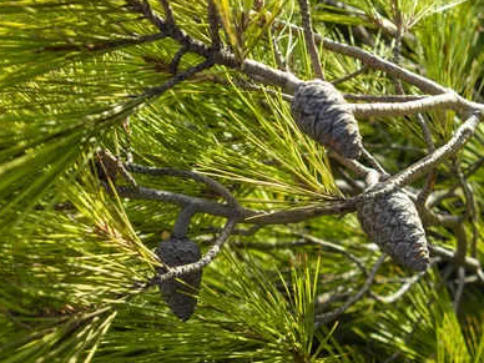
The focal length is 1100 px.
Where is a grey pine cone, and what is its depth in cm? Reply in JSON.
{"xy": [188, 282], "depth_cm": 94.7}
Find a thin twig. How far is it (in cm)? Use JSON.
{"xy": [309, 31], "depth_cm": 96.6}
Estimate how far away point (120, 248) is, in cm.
90.3
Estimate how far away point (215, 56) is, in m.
0.87
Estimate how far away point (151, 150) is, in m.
1.08
